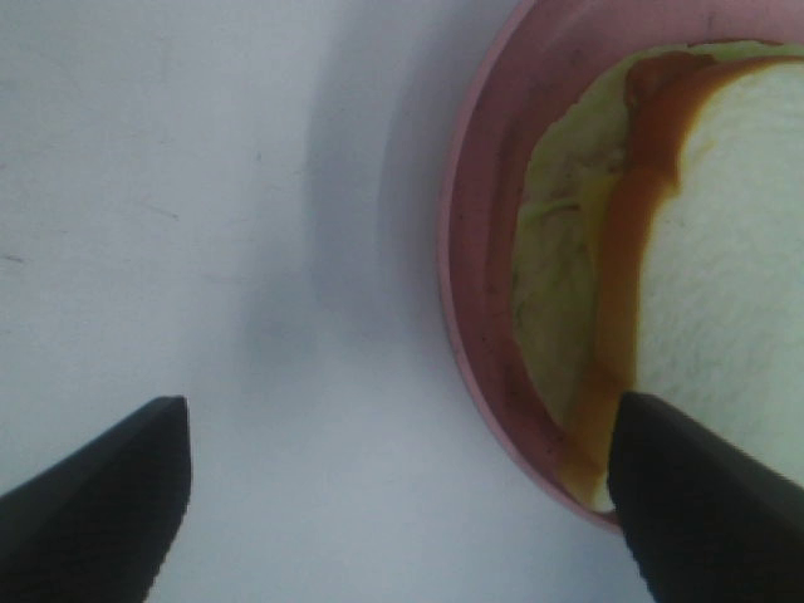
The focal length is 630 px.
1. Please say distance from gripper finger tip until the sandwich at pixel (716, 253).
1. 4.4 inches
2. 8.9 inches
1
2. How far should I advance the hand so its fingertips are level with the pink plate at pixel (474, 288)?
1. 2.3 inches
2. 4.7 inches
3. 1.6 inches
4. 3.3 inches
4
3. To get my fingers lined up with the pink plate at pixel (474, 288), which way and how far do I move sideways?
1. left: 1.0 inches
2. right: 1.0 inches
2
